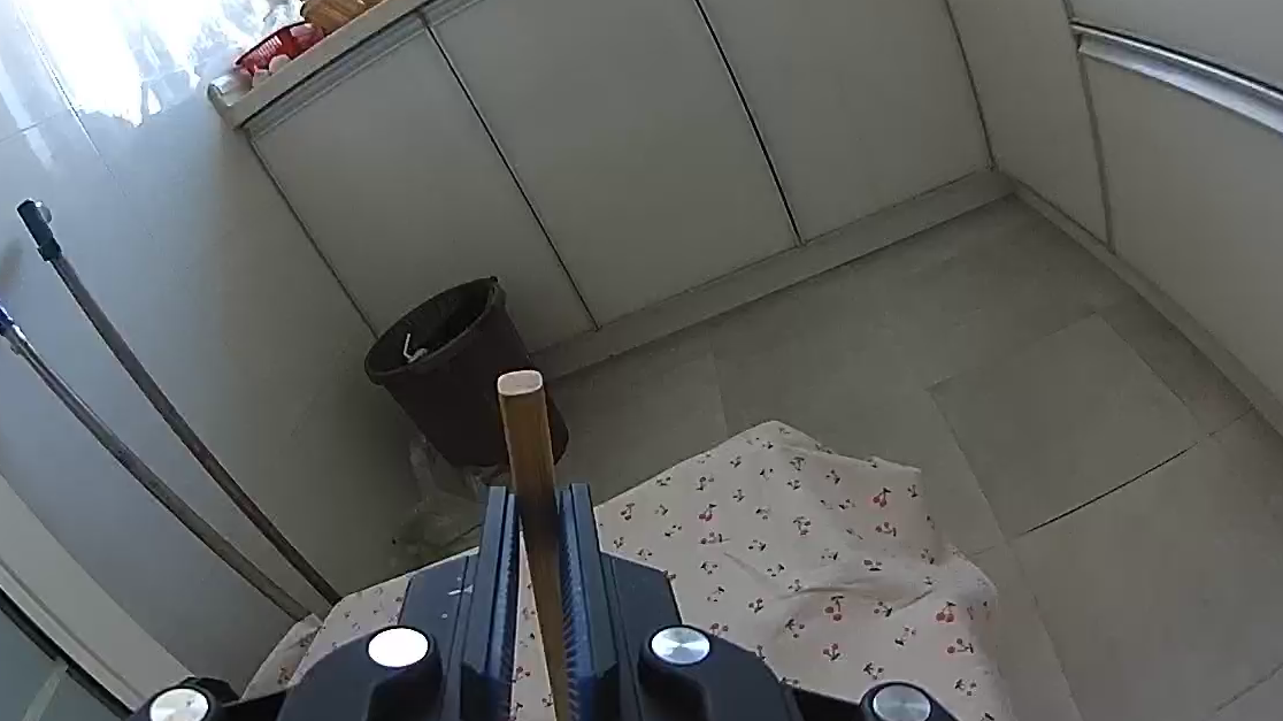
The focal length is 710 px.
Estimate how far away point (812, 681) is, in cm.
37.5
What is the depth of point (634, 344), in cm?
133.3
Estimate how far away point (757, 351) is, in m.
1.165
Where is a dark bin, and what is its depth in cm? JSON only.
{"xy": [460, 340], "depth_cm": 103.6}
